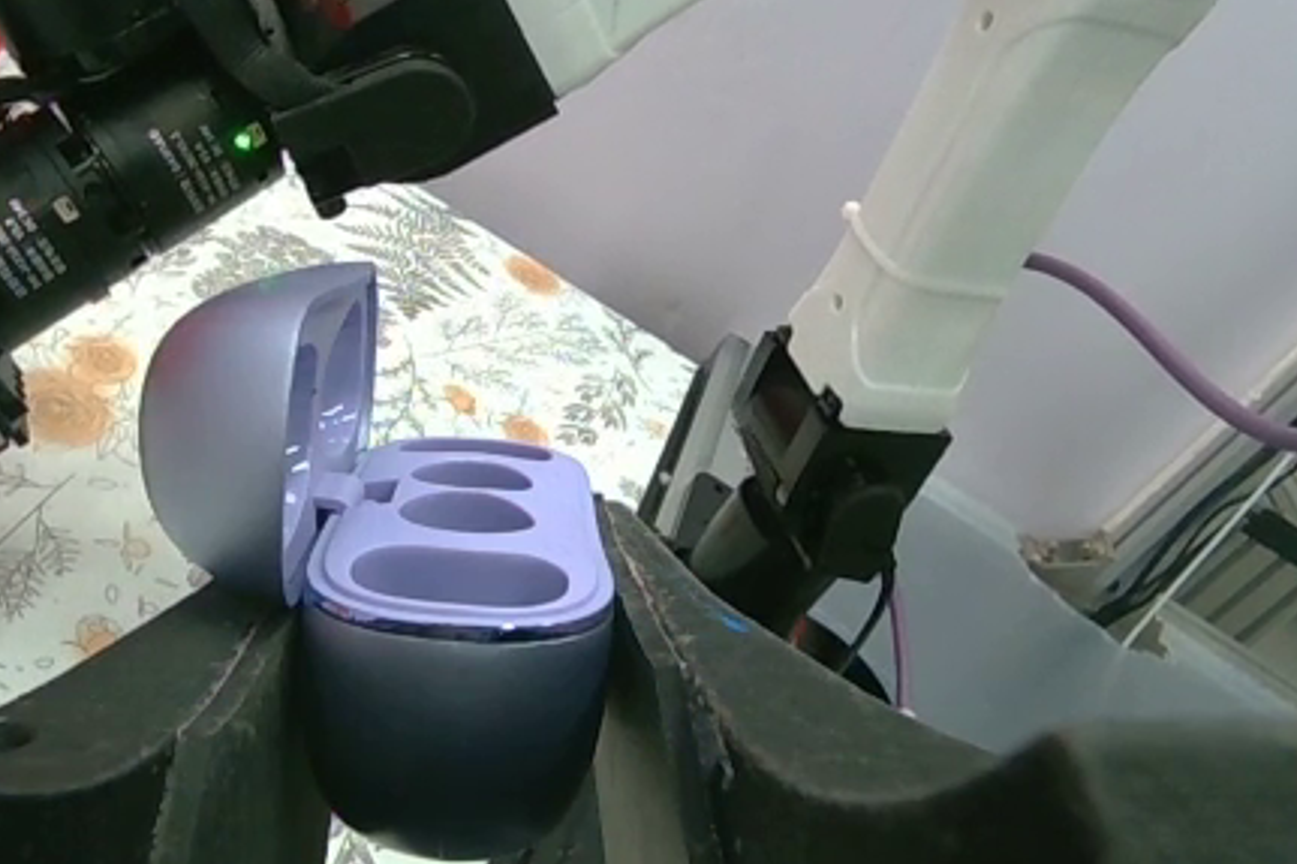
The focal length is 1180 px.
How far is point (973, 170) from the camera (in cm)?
41.2
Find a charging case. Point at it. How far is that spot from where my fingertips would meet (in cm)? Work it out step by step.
Where the fingertips would meet: at (465, 521), depth ≈ 14.9 cm
Charging case: at (443, 561), depth ≈ 10.4 cm
Forward = object depth − fingertip depth = 10.4 − 14.9 = -4.5 cm
Right of the fingertips ≈ -0.1 cm
Down from the fingertips ≈ -0.2 cm
Distance = √(forward² + right² + down²) = √((-4.5)² + (-0.1)² + (-0.2)²) = 4.5 cm
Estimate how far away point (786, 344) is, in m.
0.502
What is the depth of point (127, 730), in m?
0.077
